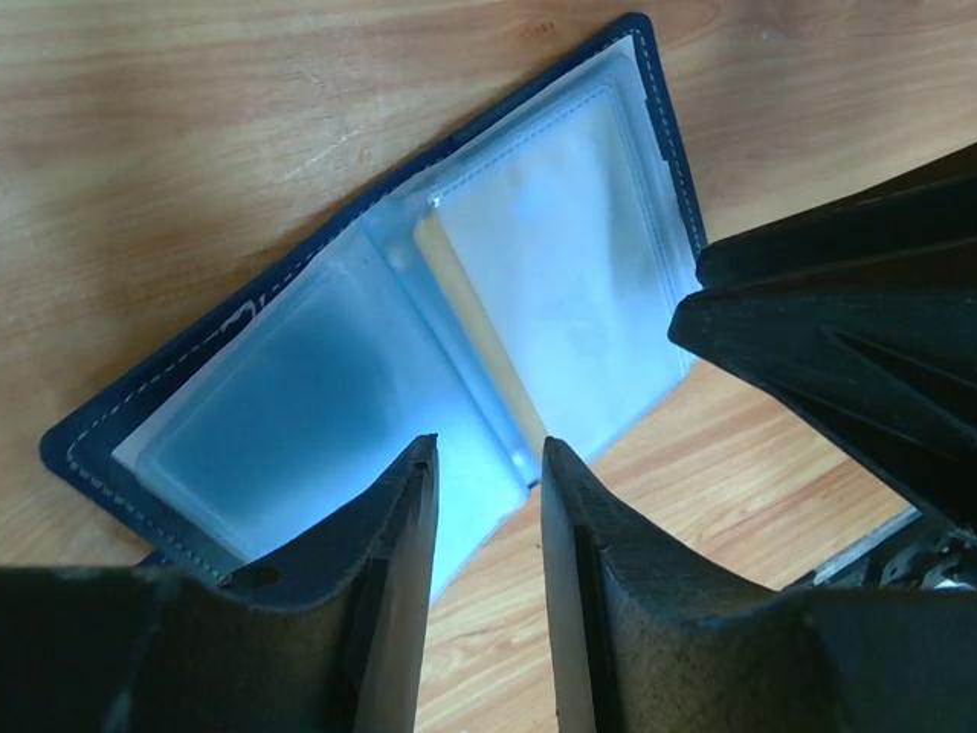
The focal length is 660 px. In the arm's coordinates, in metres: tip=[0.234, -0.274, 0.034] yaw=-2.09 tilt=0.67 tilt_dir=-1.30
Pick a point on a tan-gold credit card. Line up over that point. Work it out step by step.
Tan-gold credit card: at (483, 345)
Where the gripper would land: (449, 412)
Offset right in the picture ≈ 0.007 m
Offset up in the picture ≈ 0.018 m
Picture right, in the arm's axes = (cos(yaw), sin(yaw)) = (cos(-2.09), sin(-2.09)) = (-0.496, -0.868)
Picture up, in the arm's axes = (-sin(yaw), cos(yaw)) = (0.868, -0.496)
Move = offset right × picture right + offset up × picture up = 0.007 × (-0.496, -0.868) + 0.018 × (0.868, -0.496) = (0.012, -0.015) m
New position = tip + move = (0.234, -0.274) + (0.012, -0.015) = (0.246, -0.289) m
Length of the move = √(0.012² + (-0.015)²) = 0.019 m
Lined up before the move (within 0.02 m)? 0.019 < 0.02, so yes
